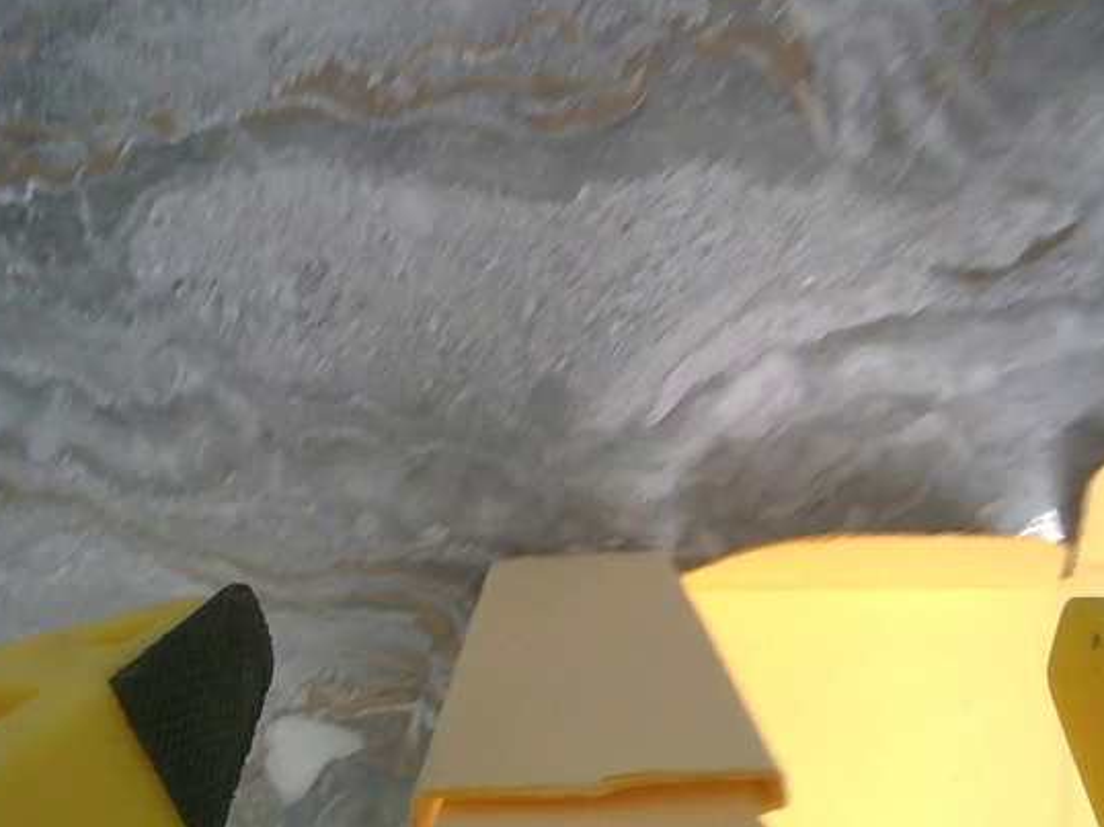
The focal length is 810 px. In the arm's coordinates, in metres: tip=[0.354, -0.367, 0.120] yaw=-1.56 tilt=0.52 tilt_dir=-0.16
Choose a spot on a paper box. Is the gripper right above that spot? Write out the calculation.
Paper box: at (877, 667)
Where the gripper would land: (613, 514)
Error right in the image: about 0.065 m
Error up in the image: about -0.040 m
Image right, in the arm's axes = (cos(yaw), sin(yaw)) = (cos(-1.56), sin(-1.56)) = (0.011, -1.000)
Image up, in the arm's axes = (-sin(yaw), cos(yaw)) = (1.000, 0.011)
Move = error right * image right + error up * image up = 0.065 * (0.011, -1.000) + (-0.040) * (1.000, 0.011) = (-0.039, -0.065) m
New position = tip + move = (0.354, -0.367) + (-0.039, -0.065) = (0.315, -0.432) m
Length of the move = sqrt((-0.039)^2 + (-0.065)^2) = 0.076 m
Lined up (within 0.02 m)? 0.076 >= 0.02, so no
